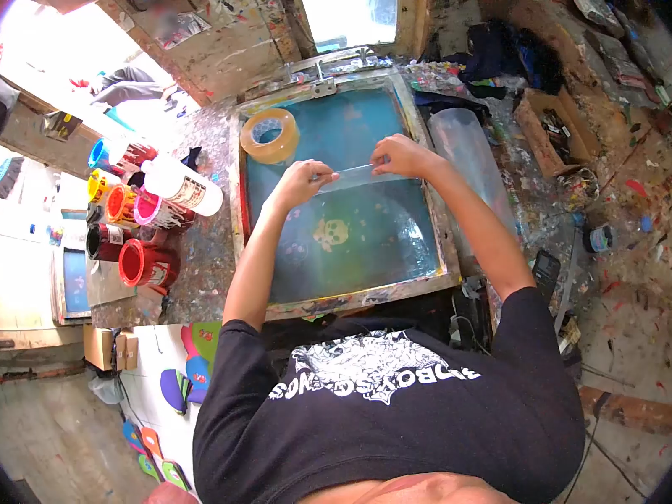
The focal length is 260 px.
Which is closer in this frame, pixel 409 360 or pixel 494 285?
pixel 409 360

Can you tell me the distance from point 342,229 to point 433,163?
23.1cm

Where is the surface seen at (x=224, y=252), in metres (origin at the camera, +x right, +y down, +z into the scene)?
(-0.265, 0.000, 0.577)

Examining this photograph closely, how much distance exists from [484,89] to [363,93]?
1.138 ft

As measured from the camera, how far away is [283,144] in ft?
1.782

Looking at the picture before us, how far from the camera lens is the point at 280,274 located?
545 mm

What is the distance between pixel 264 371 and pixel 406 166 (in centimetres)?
39.1

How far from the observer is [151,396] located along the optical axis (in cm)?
114.8

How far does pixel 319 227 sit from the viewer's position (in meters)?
0.544

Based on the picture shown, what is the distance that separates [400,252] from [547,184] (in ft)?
1.436

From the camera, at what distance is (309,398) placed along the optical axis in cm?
24.0

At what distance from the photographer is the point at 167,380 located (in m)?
1.144

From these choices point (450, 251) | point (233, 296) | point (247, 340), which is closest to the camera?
point (247, 340)

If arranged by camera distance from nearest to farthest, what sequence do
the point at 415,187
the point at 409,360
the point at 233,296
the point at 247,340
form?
the point at 409,360, the point at 247,340, the point at 233,296, the point at 415,187

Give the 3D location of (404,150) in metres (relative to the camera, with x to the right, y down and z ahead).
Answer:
(0.119, -0.176, 0.415)

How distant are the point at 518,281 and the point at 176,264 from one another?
2.402ft

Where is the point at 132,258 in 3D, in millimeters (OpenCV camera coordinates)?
(-476, 16, 464)

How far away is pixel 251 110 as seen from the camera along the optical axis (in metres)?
0.572

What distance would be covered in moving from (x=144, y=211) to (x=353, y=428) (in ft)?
2.035

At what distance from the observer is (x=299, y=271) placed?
54.1 cm

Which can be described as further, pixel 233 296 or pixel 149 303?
pixel 149 303

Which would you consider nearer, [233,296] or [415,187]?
[233,296]

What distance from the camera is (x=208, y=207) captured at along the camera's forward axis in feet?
1.902
